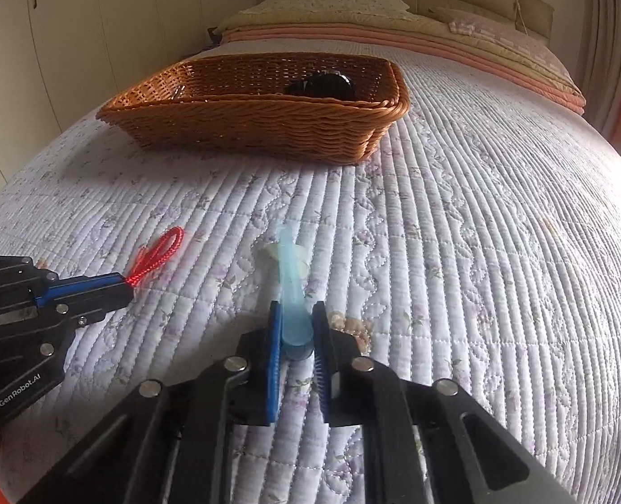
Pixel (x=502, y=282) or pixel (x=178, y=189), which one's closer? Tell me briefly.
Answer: Should be pixel (x=502, y=282).
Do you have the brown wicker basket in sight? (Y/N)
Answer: Y
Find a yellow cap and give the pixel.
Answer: I'd need a view that shows the yellow cap, and this one doesn't.
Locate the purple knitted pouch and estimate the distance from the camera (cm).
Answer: The camera can't see the purple knitted pouch from here.
